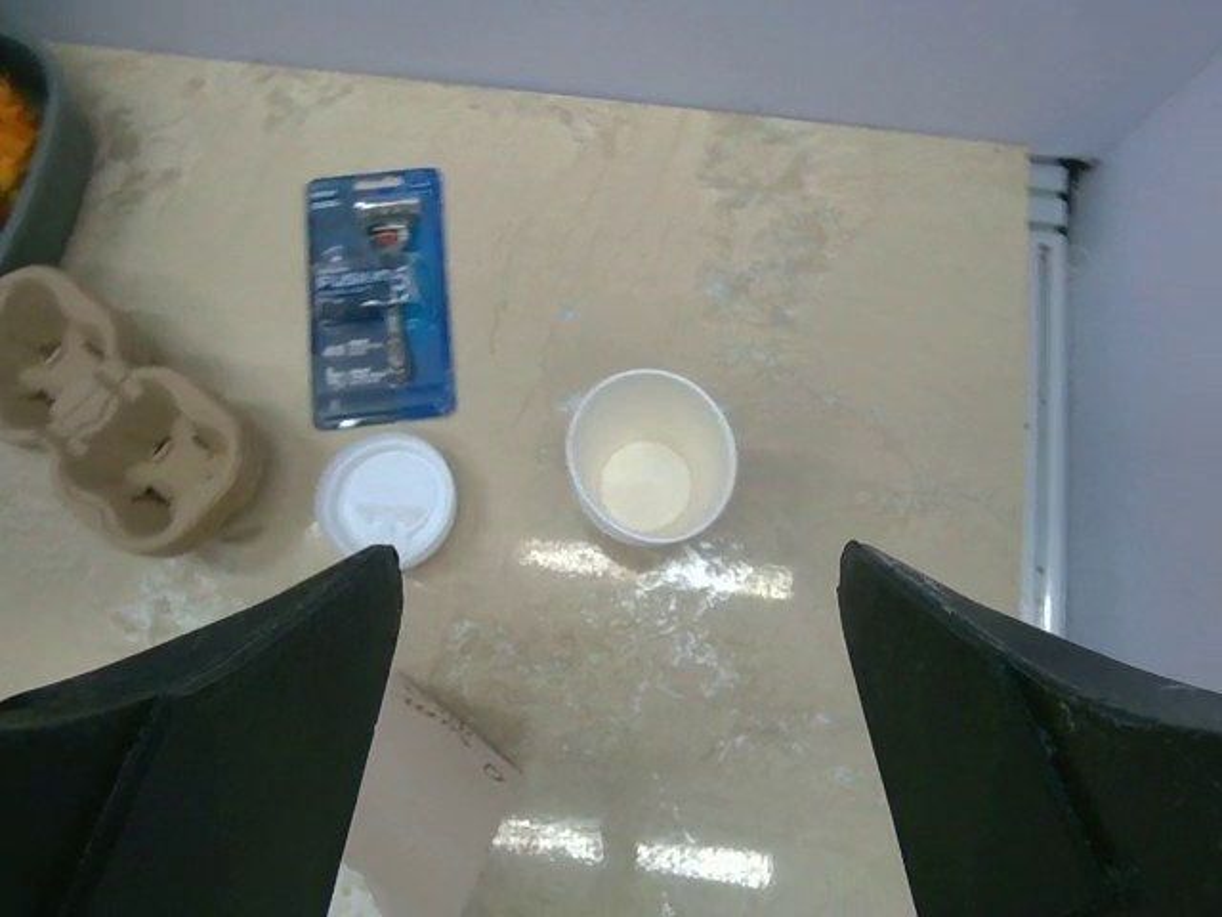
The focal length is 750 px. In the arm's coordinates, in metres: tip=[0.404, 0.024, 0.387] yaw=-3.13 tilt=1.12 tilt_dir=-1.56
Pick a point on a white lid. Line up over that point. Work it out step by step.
White lid: at (388, 488)
Where the gripper would land: (622, 630)
Offset right in the image ≈ -0.160 m
Offset up in the image ≈ 0.093 m
Image right, in the arm's axes = (cos(yaw), sin(yaw)) = (cos(-3.13), sin(-3.13)) = (-1.000, -0.012)
Image up, in the arm's axes = (-sin(yaw), cos(yaw)) = (0.012, -1.000)
Move = offset right × image right + offset up × image up = -0.160 × (-1.000, -0.012) + 0.093 × (0.012, -1.000) = (0.161, -0.091) m
Goal = tip + move = (0.404, 0.024) + (0.161, -0.091) = (0.565, -0.067) m
Length of the move = √(0.161² + (-0.091)²) = 0.185 m
Lined up already (within 0.02 m)? 0.185 ≥ 0.02, so no
